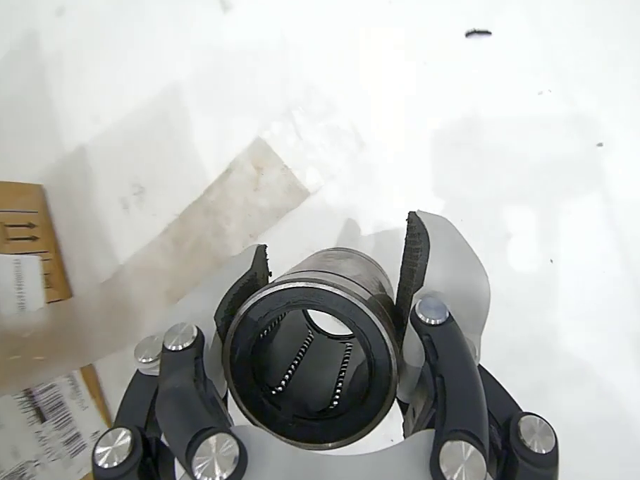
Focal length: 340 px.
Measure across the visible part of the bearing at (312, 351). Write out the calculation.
True size ≈ 4.9 cm
Edge pixels: (222, 364), (396, 339)
Size in the image = √((396 − 222)² + (364 − 339)²) = 176 px
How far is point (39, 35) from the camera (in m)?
0.250
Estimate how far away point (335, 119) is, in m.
0.181
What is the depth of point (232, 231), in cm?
20.6
